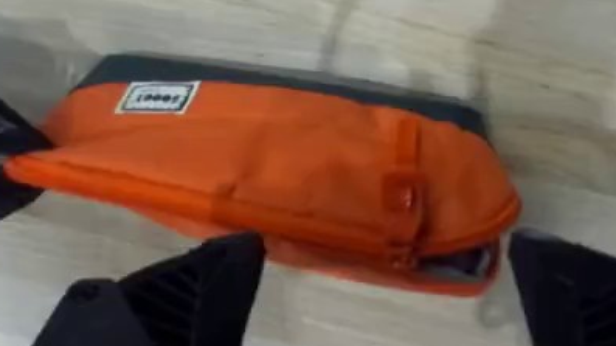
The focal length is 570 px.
Of the bag near (284, 174) and point (546, 200), the more distant from the viewpoint is point (546, 200).
The camera is separated from point (494, 33) by 27.3 cm.
The camera is separated from point (486, 6) by 27.1 cm.
From the lens, point (484, 326) is about 31.5 cm away.
Seen from the camera, point (196, 27) lies at a depth of 31.3 cm.
distance from point (196, 27) to the bag near (284, 174) is roughly 12.0 cm
Point (359, 210) has a depth from the camera of 22.5 cm.
